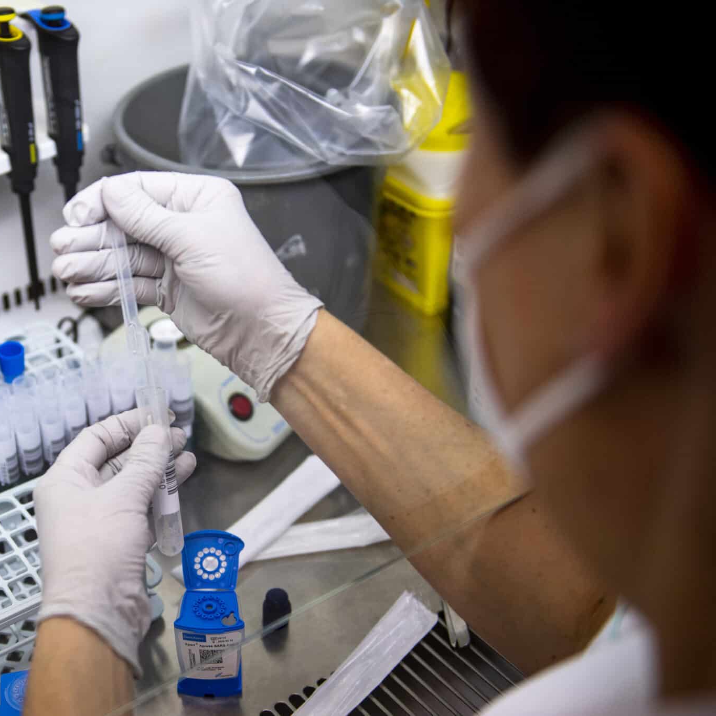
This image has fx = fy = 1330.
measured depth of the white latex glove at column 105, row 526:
84.6 centimeters
